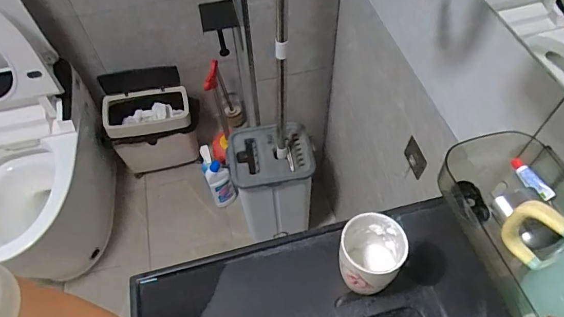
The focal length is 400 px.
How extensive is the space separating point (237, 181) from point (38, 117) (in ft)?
2.37

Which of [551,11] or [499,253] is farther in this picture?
[551,11]

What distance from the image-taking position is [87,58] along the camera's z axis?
55.47 inches

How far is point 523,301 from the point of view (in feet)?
1.33

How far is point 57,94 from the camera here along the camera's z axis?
1.27 meters

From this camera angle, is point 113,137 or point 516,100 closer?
point 516,100

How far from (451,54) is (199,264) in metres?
0.47

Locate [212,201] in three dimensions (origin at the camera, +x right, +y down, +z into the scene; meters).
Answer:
(-0.282, 0.174, 1.632)

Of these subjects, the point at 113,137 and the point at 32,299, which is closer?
the point at 32,299

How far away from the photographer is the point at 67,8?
1.27m

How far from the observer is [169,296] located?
556 millimetres

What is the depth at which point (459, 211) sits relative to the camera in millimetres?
421

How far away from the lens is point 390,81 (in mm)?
778

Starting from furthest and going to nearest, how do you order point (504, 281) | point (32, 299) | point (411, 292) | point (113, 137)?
1. point (113, 137)
2. point (411, 292)
3. point (504, 281)
4. point (32, 299)

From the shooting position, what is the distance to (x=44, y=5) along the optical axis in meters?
1.24

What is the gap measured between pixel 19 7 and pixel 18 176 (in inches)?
22.29

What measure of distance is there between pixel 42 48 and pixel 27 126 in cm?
25.7

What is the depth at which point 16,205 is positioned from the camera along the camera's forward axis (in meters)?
1.39

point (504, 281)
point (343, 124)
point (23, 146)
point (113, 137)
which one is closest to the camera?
point (504, 281)

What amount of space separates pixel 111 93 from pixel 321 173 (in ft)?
2.79

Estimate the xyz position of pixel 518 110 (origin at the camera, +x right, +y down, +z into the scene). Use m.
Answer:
(0.264, -0.054, 0.458)

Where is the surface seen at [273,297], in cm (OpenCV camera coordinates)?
(-1.3, 19.0, 55.4)

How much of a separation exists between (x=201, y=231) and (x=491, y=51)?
1308mm
